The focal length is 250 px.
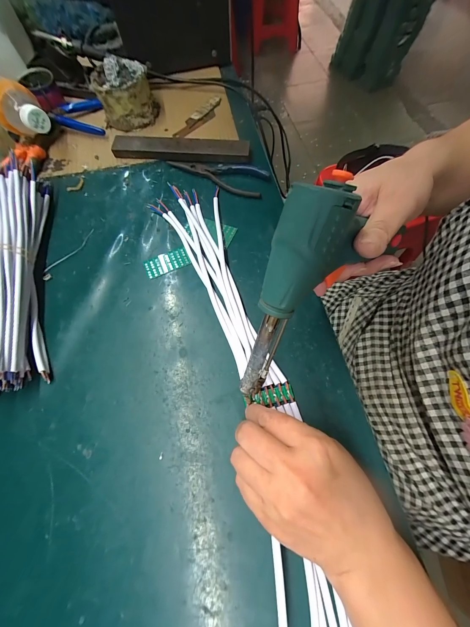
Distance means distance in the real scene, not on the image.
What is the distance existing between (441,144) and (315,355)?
21.8cm

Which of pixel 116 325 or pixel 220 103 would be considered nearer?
pixel 116 325

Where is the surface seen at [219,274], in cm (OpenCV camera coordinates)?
(-1.9, -4.8, 30.7)

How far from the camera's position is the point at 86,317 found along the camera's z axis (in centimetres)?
30.0

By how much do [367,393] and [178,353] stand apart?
22.2 centimetres

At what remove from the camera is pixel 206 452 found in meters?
0.239

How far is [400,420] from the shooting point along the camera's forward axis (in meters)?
0.265

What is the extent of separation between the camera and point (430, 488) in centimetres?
25.4

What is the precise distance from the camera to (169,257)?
32.5 centimetres

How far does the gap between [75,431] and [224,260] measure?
0.802ft

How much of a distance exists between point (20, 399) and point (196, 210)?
1.003 feet

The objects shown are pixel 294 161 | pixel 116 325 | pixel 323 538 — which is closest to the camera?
pixel 323 538

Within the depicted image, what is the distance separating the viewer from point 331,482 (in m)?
0.161

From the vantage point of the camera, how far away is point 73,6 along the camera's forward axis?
20.08 inches

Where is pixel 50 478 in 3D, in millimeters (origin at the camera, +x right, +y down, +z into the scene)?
(-176, 158, 240)

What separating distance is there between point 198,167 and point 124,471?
39.4cm

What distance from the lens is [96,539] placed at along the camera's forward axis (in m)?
0.220

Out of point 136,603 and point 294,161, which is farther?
point 294,161

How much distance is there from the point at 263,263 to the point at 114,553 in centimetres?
32.0

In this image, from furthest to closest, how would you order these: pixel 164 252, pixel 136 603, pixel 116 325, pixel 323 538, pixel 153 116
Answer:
pixel 153 116 > pixel 164 252 > pixel 116 325 > pixel 136 603 > pixel 323 538

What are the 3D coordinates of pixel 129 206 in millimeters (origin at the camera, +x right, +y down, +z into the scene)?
(-155, -156, 366)

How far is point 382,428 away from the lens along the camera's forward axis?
0.919 feet
